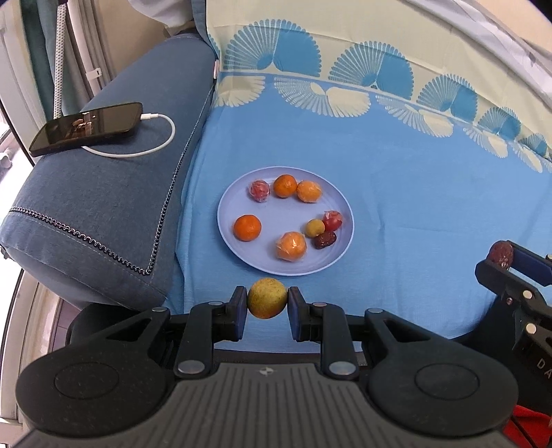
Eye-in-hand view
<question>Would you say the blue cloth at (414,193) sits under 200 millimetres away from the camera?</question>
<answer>No.</answer>
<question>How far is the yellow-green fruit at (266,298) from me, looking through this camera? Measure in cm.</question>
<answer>Approx. 13.4 centimetres.</answer>
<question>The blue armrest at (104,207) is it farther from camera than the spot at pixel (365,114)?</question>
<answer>No.</answer>
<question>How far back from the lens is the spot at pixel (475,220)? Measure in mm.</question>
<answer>Approx. 411 millimetres.</answer>
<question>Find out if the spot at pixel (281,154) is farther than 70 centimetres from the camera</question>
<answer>No.</answer>
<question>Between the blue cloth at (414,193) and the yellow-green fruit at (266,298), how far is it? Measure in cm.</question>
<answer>Approx. 43.4 centimetres.</answer>
